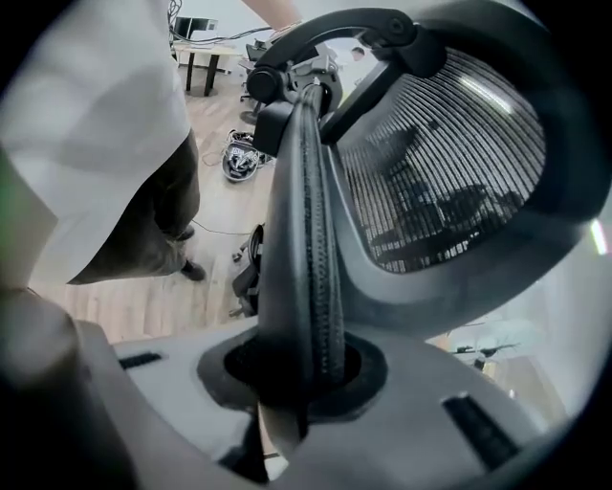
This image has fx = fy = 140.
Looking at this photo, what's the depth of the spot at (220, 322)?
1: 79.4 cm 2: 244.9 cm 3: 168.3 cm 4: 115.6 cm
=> 1: 79.4 cm
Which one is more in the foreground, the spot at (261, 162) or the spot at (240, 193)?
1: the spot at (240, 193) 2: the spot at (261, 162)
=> 1: the spot at (240, 193)
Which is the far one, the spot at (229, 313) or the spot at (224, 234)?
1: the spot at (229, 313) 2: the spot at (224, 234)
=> 2: the spot at (224, 234)
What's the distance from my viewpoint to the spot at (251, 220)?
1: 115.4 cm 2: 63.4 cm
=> 1: 115.4 cm
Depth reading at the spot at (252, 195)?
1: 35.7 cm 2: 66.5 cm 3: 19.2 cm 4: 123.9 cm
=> 4: 123.9 cm
